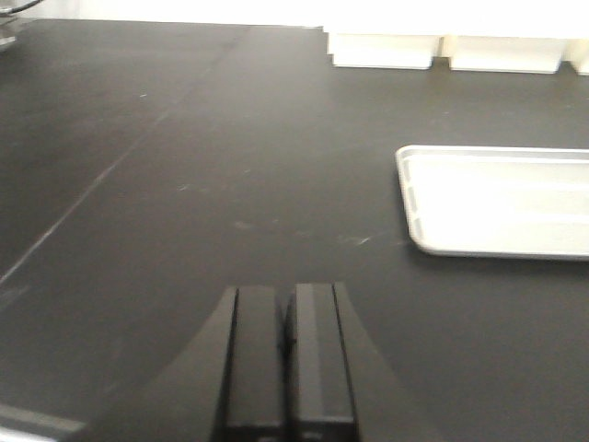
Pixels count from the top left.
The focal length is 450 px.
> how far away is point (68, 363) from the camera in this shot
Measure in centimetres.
approx. 25.9 cm
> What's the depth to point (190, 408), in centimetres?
approx. 7.1 cm
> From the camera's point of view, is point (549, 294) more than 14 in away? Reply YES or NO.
NO
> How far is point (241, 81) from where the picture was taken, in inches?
approx. 23.8 in
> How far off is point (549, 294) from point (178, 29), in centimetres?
approx. 74.2 cm
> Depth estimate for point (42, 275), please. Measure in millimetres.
approx. 315 mm
